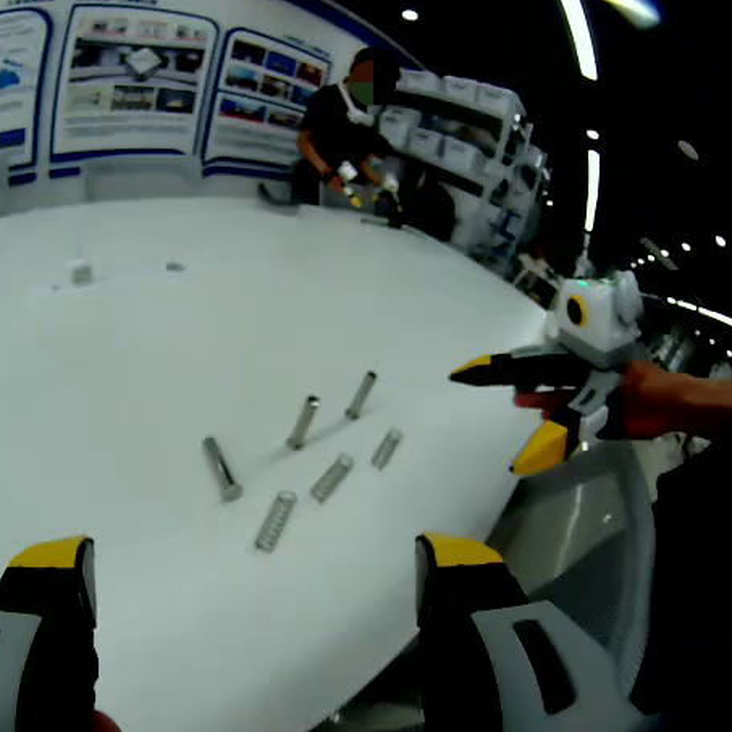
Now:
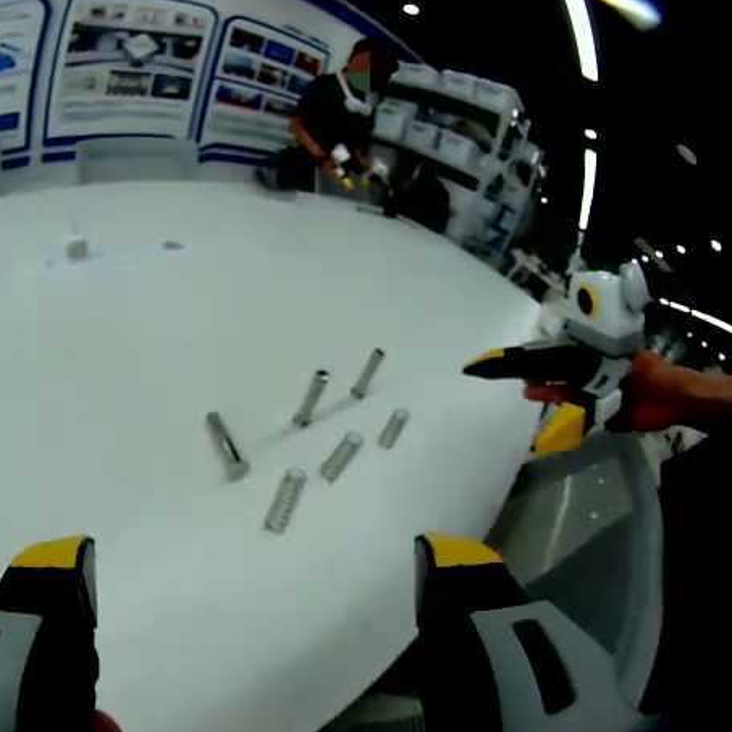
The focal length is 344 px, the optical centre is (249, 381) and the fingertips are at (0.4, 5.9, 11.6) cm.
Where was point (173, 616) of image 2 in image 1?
[169, 629]
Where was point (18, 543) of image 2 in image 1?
[20, 546]
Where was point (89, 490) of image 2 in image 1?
[92, 507]
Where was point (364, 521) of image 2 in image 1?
[354, 539]
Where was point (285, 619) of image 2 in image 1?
[274, 632]
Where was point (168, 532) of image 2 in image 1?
[165, 550]
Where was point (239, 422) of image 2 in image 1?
[234, 446]
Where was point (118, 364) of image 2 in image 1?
[120, 388]
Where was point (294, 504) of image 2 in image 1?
[284, 525]
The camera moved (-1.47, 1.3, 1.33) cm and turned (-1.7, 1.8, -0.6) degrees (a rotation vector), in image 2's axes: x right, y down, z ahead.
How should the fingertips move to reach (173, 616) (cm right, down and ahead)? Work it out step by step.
In image 1: (169, 629)
Lens distortion: too large to triangulate
Depth ~ 16.5 cm
Right of the camera ~ -4.5 cm
Down from the camera ~ 13.9 cm
Offset = (right, down, depth) - fingertips = (-4.5, 13.9, 16.5) - (0.4, 5.9, 11.6) = (-4.9, 8.0, 4.9) cm
Between the fingers? no
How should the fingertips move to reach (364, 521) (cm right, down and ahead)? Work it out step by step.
In image 1: (354, 539)
Lens distortion: noticeable, but triangulation still works here
With the camera's turn undone = (354, 539) rotated by (1.7, -1.8, 0.6) degrees = (339, 526)
Disparity in x = 339 - 364 = -25 px
Pixels from centre = 339 - 249 = 90 px
Depth = (focal length * move right - pixels from centre * move ahead) / disparity = (344 * (-1.47) - 90 * 1.33) / (-25) = (-505.68 - 119.7) / (-25) = -625.38 / (-25) = 25.0 cm
Right of the camera ~ 9.3 cm
Down from the camera ~ 11.3 cm
Offset = (right, down, depth) - fingertips = (9.3, 11.3, 25.0) - (0.4, 5.9, 11.6) = (8.9, 5.4, 13.4) cm
Between the fingers? no
